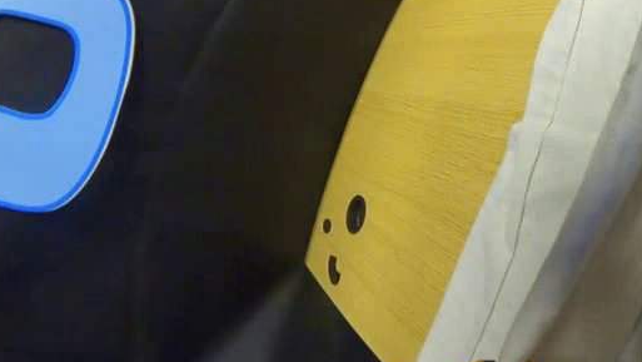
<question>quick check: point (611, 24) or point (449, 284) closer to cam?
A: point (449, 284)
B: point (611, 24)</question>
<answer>B</answer>
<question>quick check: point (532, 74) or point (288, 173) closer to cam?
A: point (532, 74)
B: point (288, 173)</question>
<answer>A</answer>
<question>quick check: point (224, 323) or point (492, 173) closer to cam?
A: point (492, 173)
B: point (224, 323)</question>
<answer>A</answer>
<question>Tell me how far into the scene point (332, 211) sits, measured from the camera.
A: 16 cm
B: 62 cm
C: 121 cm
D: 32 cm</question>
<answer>B</answer>
